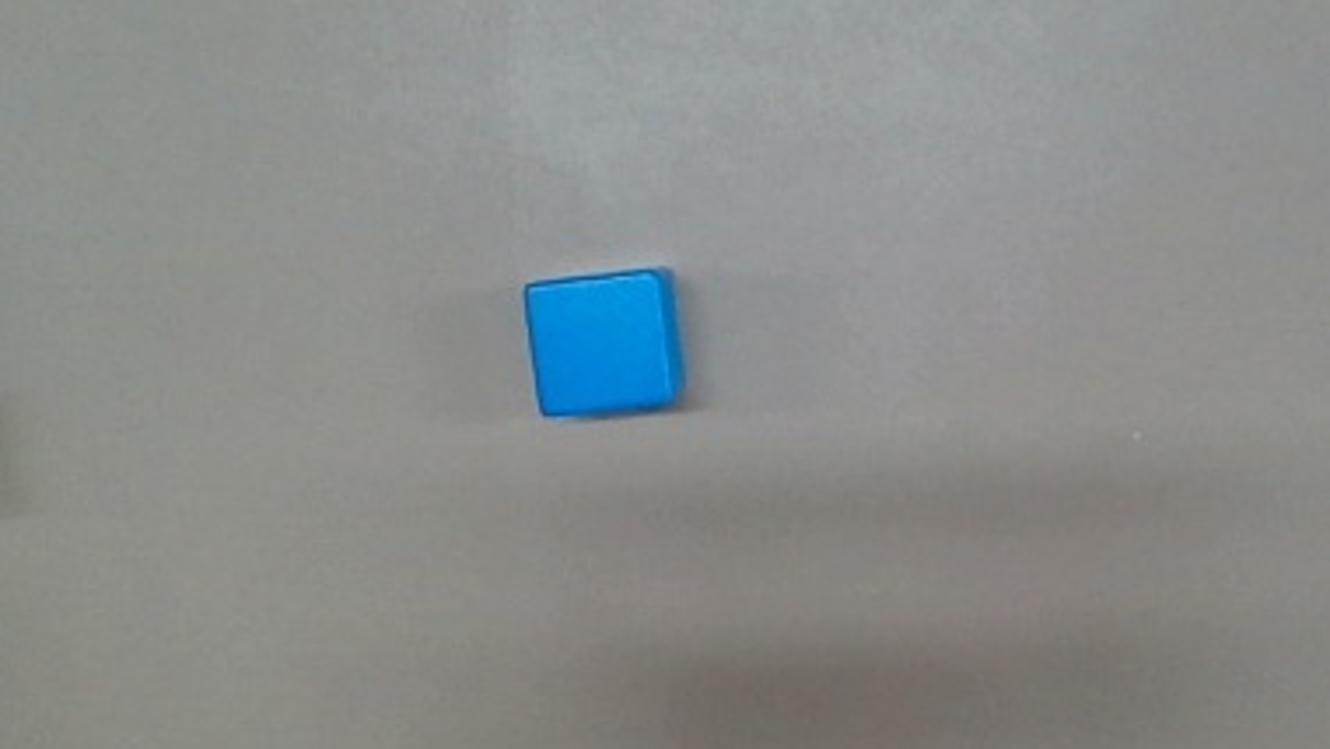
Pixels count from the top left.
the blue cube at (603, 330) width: 2.1 in.
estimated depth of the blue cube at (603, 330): 19.5 in.
